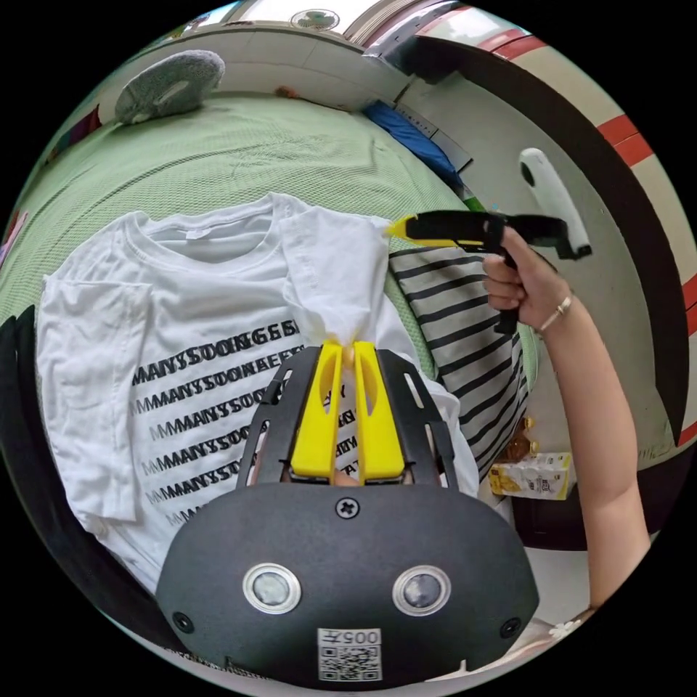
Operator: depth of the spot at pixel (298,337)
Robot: 27 cm
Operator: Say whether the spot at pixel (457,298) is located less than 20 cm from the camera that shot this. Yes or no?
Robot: no
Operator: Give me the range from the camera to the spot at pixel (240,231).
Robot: 25 cm
